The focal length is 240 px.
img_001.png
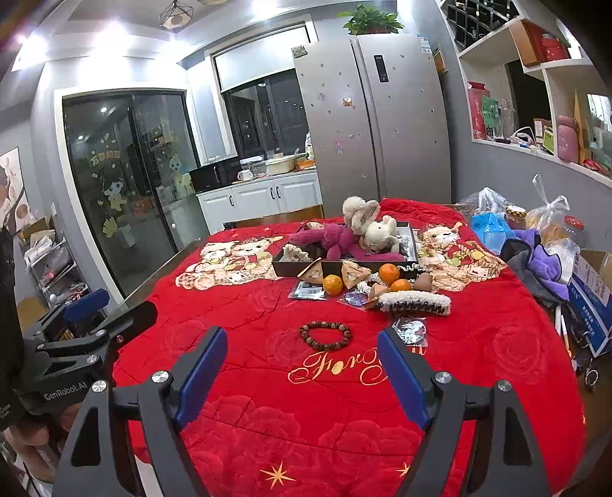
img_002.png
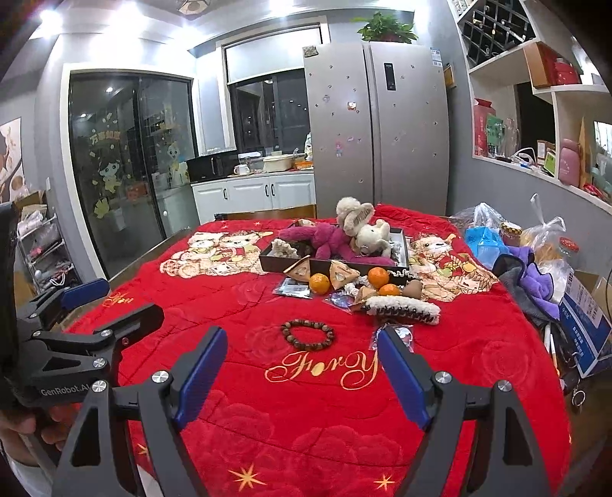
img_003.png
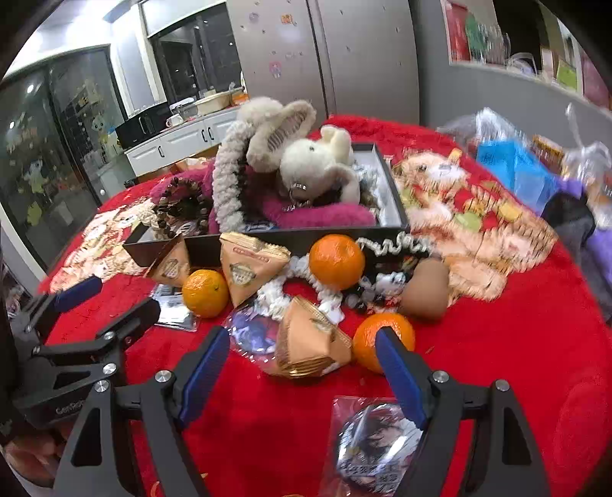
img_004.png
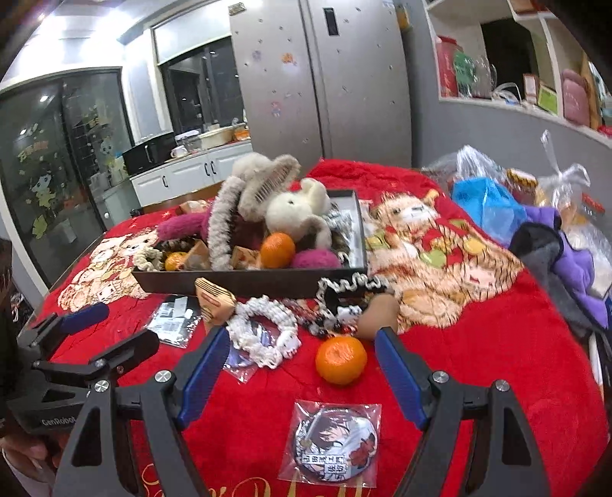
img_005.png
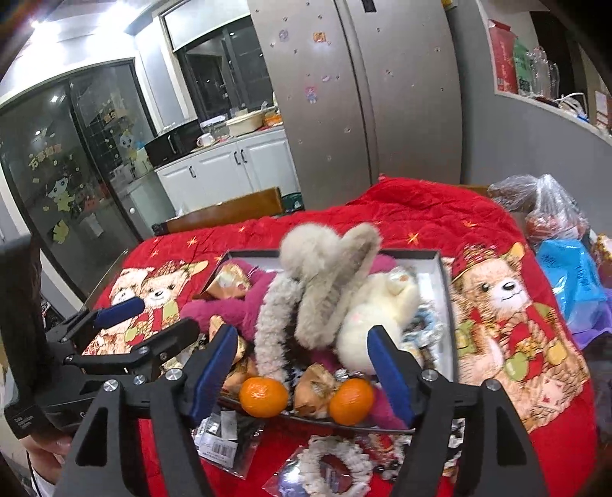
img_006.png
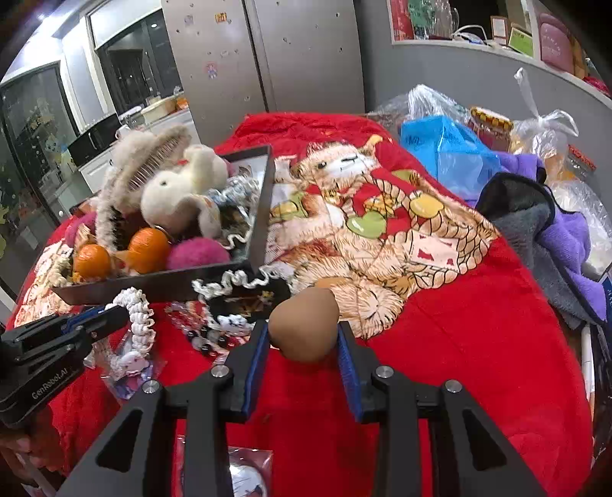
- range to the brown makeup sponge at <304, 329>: 106 mm.
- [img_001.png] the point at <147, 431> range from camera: 44 mm.
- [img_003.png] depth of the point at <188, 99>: 1511 mm.
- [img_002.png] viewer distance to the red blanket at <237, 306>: 416 mm.
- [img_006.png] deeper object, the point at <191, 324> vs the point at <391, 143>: The point at <391, 143>.
